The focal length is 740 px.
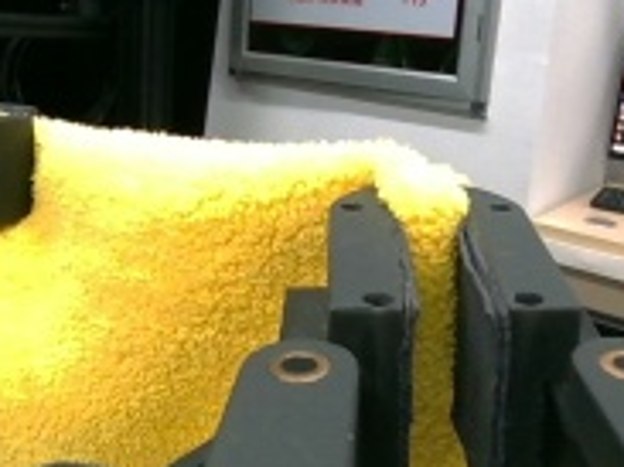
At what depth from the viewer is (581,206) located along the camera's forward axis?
144.6 cm

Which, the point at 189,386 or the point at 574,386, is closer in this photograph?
the point at 574,386

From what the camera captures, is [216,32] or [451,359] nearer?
[451,359]

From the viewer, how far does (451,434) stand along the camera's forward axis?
101mm

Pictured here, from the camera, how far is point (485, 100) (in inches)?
52.27

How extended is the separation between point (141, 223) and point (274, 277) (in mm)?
38

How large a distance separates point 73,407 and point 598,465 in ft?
0.416

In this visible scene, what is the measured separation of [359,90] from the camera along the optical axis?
4.887ft

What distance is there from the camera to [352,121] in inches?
59.68

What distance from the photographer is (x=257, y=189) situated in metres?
0.140

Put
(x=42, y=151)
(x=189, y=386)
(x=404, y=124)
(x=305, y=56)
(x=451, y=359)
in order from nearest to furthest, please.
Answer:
(x=451, y=359) → (x=189, y=386) → (x=42, y=151) → (x=404, y=124) → (x=305, y=56)

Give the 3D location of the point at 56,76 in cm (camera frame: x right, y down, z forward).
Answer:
(-50.0, -31.0, 147.2)

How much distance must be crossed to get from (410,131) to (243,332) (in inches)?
52.29

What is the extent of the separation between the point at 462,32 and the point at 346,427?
1.348m

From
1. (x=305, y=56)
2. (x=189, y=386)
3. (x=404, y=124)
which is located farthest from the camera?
(x=305, y=56)

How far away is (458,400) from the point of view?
3.78 inches

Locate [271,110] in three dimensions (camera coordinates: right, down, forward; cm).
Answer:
(-8.8, -27.3, 164.3)

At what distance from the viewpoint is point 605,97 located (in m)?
1.544

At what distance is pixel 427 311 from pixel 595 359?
0.108ft

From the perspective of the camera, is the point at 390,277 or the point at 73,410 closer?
the point at 390,277

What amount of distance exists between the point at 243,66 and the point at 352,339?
1.620m

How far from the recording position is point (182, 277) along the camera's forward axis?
150 millimetres

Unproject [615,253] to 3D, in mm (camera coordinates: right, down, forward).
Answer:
(517, 35, 1235)
